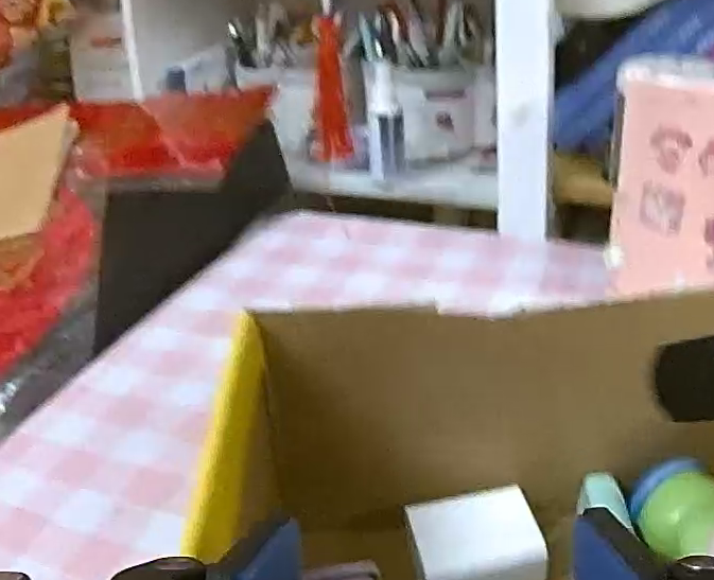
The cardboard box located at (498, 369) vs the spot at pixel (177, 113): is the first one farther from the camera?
nope
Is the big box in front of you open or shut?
The big box is open at the top.
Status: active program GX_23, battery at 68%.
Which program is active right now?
The active program is GX_23.
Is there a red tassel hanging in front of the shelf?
Yes, there is.
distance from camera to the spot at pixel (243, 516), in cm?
24.0
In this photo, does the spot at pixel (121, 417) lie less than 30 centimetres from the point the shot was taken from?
nope
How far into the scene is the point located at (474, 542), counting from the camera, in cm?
29.7
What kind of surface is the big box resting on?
A table with a pink and white checked cloth
